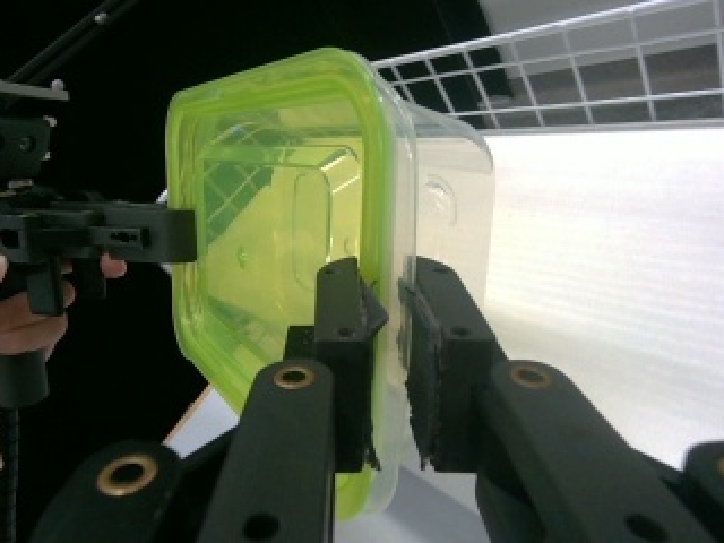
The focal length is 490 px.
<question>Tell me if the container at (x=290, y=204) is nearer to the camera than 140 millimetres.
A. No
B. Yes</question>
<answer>A</answer>
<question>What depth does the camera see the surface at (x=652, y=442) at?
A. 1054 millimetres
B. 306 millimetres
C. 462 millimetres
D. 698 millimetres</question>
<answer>B</answer>
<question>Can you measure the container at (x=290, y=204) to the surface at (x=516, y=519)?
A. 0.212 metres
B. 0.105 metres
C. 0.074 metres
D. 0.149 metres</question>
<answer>D</answer>
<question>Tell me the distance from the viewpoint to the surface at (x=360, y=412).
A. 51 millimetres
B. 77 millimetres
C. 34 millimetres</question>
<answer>B</answer>
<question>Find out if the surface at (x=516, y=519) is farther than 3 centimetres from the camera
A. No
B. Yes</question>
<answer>B</answer>
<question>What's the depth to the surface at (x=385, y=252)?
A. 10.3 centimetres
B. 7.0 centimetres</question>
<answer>A</answer>
